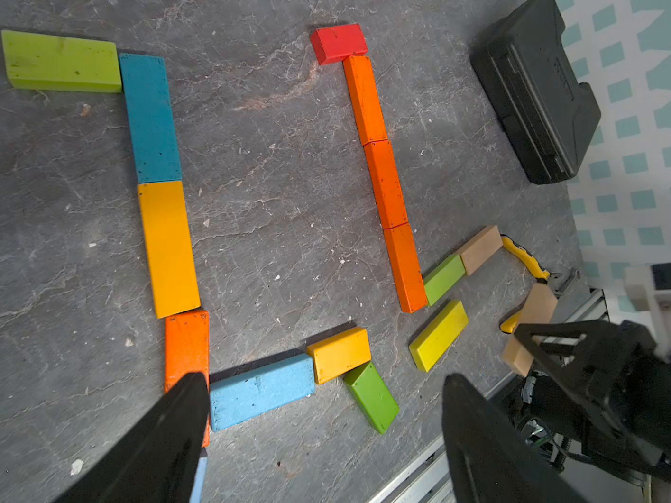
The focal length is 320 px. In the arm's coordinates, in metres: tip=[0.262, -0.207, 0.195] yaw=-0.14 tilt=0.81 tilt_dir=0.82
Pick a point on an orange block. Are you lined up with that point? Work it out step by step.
Orange block: at (187, 325)
Spot straight below the gripper: (206, 319)
Offset right in the image ≈ -0.013 m
Offset up in the image ≈ -0.004 m
Image right, in the arm's axes = (cos(yaw), sin(yaw)) = (cos(-0.14), sin(-0.14)) = (0.990, -0.140)
Image up, in the arm's axes = (-sin(yaw), cos(yaw)) = (0.140, 0.990)
Move = offset right · image right + offset up · image up = -0.013 · (0.990, -0.140) + (-0.004) · (0.140, 0.990) = (-0.013, -0.002) m
Goal = tip + move = (0.262, -0.207) + (-0.013, -0.002) = (0.249, -0.209) m
Distance to move = √((-0.013)² + (-0.002)²) = 0.013 m
Lined up (within 0.02 m)? 0.013 < 0.02, so yes
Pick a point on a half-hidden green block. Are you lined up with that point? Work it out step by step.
Half-hidden green block: at (48, 61)
Spot straight below the gripper: (206, 319)
Offset right in the image ≈ -0.106 m
Offset up in the image ≈ 0.159 m
Image right, in the arm's axes = (cos(yaw), sin(yaw)) = (cos(-0.14), sin(-0.14)) = (0.990, -0.140)
Image up, in the arm's axes = (-sin(yaw), cos(yaw)) = (0.140, 0.990)
Move = offset right · image right + offset up · image up = -0.106 · (0.990, -0.140) + 0.159 · (0.140, 0.990) = (-0.083, 0.172) m
Goal = tip + move = (0.262, -0.207) + (-0.083, 0.172) = (0.179, -0.035) m
Distance to move = √((-0.083)² + 0.172²) = 0.191 m
Lined up (within 0.02 m)? 0.191 ≥ 0.02, so no
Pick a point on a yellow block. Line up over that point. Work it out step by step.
Yellow block: at (168, 241)
Spot straight below the gripper: (206, 319)
Offset right in the image ≈ -0.029 m
Offset up in the image ≈ 0.054 m
Image right, in the arm's axes = (cos(yaw), sin(yaw)) = (cos(-0.14), sin(-0.14)) = (0.990, -0.140)
Image up, in the arm's axes = (-sin(yaw), cos(yaw)) = (0.140, 0.990)
Move = offset right · image right + offset up · image up = -0.029 · (0.990, -0.140) + 0.054 · (0.140, 0.990) = (-0.021, 0.058) m
Goal = tip + move = (0.262, -0.207) + (-0.021, 0.058) = (0.241, -0.149) m
Distance to move = √((-0.021)² + 0.058²) = 0.062 m
Lined up before moving (within 0.02 m)? 0.062 ≥ 0.02, so no
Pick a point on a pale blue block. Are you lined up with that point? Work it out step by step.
Pale blue block: at (279, 383)
Spot straight below the gripper: (206, 319)
Offset right in the image ≈ 0.061 m
Offset up in the image ≈ -0.052 m
Image right, in the arm's axes = (cos(yaw), sin(yaw)) = (cos(-0.14), sin(-0.14)) = (0.990, -0.140)
Image up, in the arm's axes = (-sin(yaw), cos(yaw)) = (0.140, 0.990)
Move = offset right · image right + offset up · image up = 0.061 · (0.990, -0.140) + (-0.052) · (0.140, 0.990) = (0.053, -0.060) m
Goal = tip + move = (0.262, -0.207) + (0.053, -0.060) = (0.315, -0.267) m
Distance to move = √(0.053² + (-0.060)²) = 0.080 m
Lined up (within 0.02 m)? 0.080 ≥ 0.02, so no
